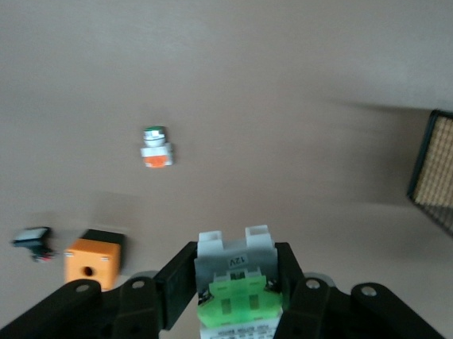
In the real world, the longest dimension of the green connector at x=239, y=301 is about 35 mm.
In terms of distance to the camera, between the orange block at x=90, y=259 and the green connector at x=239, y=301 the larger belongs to the orange block.
